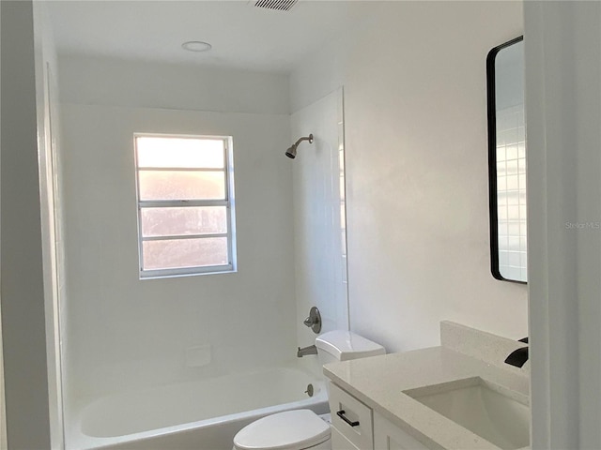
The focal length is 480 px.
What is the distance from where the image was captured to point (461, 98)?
1.78m

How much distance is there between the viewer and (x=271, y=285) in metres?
3.45

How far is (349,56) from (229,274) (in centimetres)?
166

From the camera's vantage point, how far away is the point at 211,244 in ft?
11.2

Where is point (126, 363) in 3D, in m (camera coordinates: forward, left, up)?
(3.09, 1.13, -0.90)

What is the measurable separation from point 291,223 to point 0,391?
8.48ft

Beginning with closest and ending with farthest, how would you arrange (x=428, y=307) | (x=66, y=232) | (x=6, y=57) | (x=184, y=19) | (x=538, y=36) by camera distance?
(x=538, y=36), (x=6, y=57), (x=428, y=307), (x=184, y=19), (x=66, y=232)

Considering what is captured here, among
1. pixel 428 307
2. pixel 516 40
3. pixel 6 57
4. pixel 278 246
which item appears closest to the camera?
pixel 6 57

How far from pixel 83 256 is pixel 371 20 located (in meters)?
2.17

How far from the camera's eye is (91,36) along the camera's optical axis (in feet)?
8.57

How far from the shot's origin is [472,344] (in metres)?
1.72

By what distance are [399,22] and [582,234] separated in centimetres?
198

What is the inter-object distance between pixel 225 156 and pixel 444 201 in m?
1.95

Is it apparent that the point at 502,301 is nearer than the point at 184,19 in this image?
Yes

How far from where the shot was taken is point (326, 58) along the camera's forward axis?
9.32ft

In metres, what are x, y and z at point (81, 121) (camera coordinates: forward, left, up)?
(2.94, 1.35, 0.64)

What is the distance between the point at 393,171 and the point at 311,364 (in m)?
1.64

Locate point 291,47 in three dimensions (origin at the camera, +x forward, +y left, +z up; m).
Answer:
(2.88, 0.05, 1.08)

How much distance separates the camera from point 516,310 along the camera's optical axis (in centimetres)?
157

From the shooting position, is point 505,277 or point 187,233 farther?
point 187,233

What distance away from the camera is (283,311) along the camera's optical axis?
349 centimetres

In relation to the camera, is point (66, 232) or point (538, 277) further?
point (66, 232)

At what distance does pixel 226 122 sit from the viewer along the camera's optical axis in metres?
3.29
